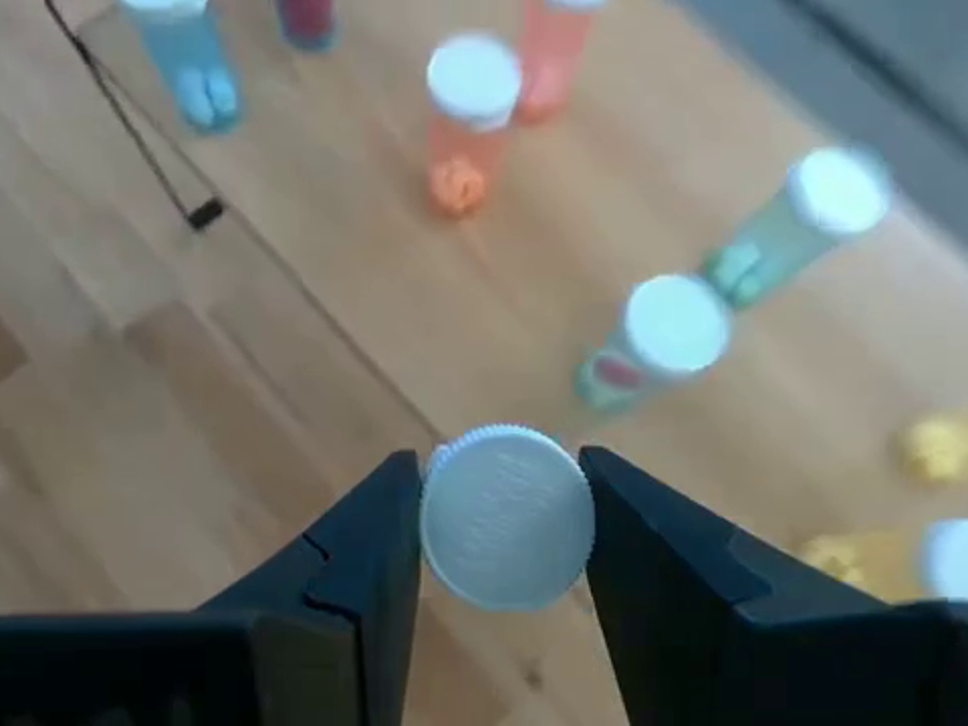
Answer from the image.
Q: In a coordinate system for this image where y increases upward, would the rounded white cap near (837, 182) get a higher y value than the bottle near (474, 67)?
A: No.
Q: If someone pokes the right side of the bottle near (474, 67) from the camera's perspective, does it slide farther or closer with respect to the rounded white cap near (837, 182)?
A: Farther.
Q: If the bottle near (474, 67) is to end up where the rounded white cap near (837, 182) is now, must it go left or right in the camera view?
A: Right.
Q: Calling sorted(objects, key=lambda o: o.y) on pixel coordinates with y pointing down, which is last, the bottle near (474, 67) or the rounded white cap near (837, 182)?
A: The rounded white cap.
